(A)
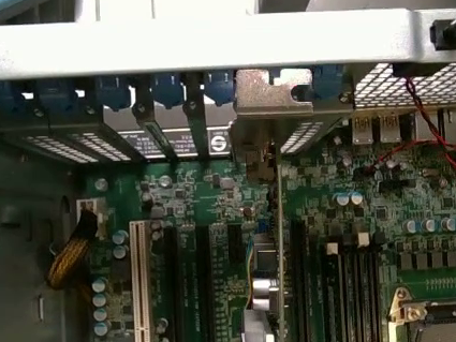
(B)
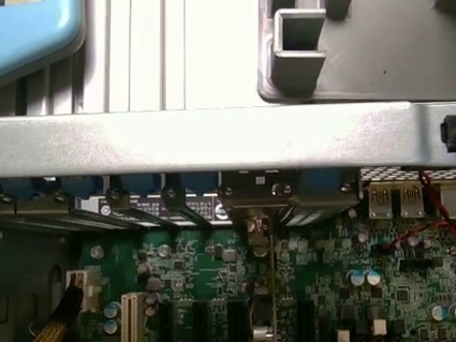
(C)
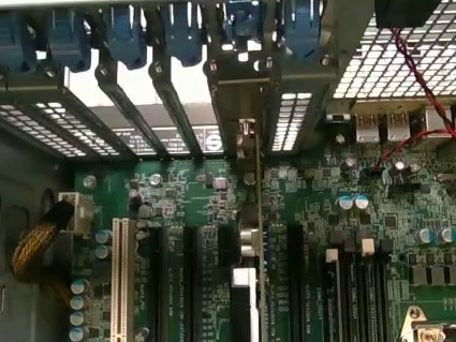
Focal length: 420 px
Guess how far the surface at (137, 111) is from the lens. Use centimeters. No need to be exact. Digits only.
19
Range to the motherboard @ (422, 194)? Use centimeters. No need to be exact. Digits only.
25
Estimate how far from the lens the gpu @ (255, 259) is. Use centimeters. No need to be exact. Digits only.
21
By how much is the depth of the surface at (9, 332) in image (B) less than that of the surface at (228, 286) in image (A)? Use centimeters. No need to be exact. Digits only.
8
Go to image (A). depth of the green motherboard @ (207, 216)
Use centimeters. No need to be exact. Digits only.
28
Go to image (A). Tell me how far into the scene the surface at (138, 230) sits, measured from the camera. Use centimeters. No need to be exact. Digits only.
26
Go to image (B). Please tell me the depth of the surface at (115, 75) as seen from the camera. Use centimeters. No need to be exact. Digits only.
30
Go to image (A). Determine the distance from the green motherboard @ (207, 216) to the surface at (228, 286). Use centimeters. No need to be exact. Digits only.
5
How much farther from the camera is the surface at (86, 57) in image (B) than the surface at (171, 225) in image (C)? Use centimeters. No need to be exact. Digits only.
5
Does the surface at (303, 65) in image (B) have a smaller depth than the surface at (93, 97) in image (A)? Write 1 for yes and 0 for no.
0
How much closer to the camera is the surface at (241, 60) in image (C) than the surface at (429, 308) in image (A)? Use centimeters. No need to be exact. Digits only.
11
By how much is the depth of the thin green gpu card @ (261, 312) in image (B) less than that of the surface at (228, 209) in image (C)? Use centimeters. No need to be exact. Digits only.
7
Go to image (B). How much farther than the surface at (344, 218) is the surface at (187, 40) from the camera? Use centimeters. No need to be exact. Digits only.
5
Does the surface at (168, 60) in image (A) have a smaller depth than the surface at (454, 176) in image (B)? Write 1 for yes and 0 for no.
1
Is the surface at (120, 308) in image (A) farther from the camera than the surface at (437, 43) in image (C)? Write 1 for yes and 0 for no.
1
